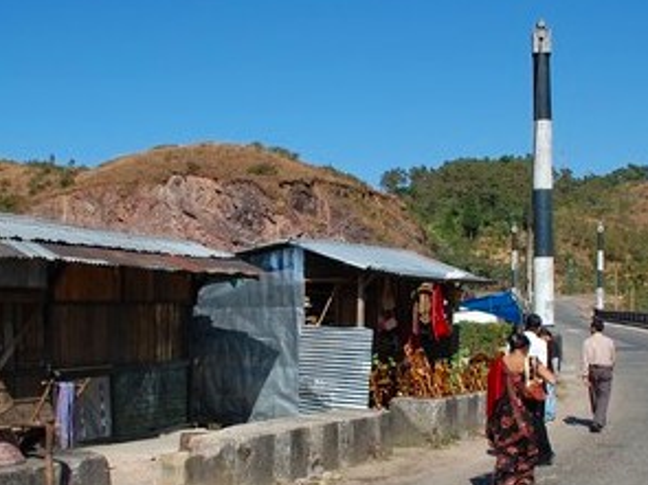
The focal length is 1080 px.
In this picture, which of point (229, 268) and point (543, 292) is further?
point (543, 292)

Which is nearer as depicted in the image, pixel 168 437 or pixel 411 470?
pixel 411 470

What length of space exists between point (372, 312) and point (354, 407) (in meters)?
2.86

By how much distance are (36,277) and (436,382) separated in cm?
573

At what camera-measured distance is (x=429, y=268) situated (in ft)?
64.5

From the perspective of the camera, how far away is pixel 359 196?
183 ft

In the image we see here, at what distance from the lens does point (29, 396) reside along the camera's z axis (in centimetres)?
1317

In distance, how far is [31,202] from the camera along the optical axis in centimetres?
4872

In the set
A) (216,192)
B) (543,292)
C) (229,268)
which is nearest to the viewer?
(229,268)

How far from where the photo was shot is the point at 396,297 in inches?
749

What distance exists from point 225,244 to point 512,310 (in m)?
13.0

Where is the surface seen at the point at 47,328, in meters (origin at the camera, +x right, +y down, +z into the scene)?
(-3.46, 1.08, 13.60)

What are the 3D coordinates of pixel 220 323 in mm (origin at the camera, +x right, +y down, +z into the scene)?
(-1655, 1309, 17364)

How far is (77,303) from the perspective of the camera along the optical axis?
14139 millimetres

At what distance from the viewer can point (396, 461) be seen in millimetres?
13126

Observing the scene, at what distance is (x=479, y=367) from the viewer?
17.4 meters

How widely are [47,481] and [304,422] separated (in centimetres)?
416

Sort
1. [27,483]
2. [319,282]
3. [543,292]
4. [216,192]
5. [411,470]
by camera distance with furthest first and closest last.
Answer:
[216,192], [543,292], [319,282], [411,470], [27,483]

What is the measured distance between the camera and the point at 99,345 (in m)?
14.5

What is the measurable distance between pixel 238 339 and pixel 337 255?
2.24 m

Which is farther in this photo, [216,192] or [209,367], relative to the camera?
[216,192]

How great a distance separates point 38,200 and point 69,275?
35454 millimetres

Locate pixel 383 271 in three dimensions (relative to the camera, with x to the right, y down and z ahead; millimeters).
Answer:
(909, 440, 16510)
